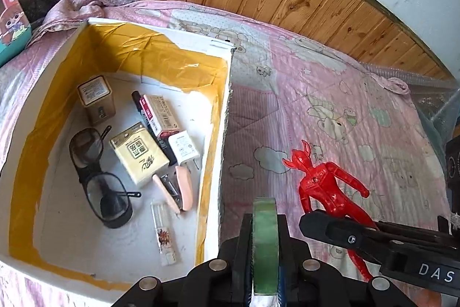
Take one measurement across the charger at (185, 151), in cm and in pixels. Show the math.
True size ≈ 3.0 cm
Endpoints: (175, 156), (196, 147)
Apparent size = √((196 − 175)² + (156 − 147)²) = 23 px
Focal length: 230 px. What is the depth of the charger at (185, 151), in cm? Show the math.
Depth = focal length × true size ÷ apparent size = 230 × 3.0 ÷ 23 = 30.0 cm
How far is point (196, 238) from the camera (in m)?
0.27
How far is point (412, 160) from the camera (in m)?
0.58
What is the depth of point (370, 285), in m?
0.06
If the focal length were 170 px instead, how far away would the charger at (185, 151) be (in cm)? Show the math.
Depth = focal length × true size ÷ apparent size = 170 × 3.0 ÷ 23 = 22.2 cm
